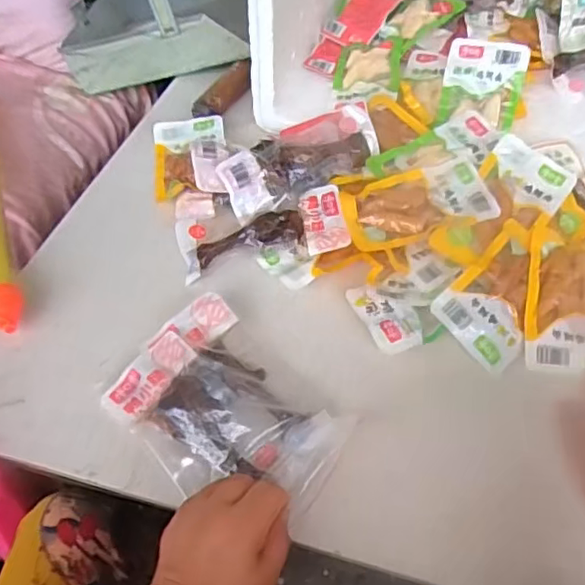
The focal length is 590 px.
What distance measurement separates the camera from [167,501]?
1.386 ft

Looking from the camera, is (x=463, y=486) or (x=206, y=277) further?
(x=206, y=277)

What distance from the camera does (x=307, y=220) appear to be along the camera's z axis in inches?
22.66

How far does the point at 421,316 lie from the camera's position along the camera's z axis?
1.669 feet

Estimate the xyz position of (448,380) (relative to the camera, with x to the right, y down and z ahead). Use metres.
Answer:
(0.127, 0.071, 0.478)

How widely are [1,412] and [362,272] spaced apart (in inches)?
12.82

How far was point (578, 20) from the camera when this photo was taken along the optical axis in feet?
2.408

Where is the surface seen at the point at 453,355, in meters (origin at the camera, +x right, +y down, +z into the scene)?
(0.134, 0.052, 0.489)

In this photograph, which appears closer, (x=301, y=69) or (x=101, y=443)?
(x=101, y=443)

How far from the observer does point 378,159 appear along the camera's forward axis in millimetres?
592

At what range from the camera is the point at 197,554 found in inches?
13.62

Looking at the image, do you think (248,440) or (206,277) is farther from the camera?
(206,277)

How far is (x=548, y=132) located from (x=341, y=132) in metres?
0.245

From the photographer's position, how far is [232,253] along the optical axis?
0.563 m

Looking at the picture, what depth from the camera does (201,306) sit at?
509 mm

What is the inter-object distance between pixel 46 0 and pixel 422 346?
2.458 feet

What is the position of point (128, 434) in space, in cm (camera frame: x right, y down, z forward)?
(-12.4, 10.7, 44.5)

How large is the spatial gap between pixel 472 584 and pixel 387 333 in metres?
0.194

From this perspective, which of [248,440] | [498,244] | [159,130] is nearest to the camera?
[248,440]

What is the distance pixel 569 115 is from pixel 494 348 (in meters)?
0.356

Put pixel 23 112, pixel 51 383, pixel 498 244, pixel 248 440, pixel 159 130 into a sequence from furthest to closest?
pixel 23 112, pixel 159 130, pixel 498 244, pixel 51 383, pixel 248 440

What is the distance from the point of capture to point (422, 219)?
21.81 inches

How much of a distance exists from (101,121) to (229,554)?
2.140 ft
